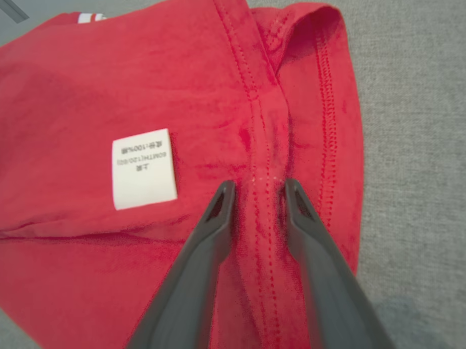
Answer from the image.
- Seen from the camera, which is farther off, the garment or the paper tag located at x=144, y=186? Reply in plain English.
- That's the garment.
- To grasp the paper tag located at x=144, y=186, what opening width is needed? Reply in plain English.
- It's about 2.7 cm across.
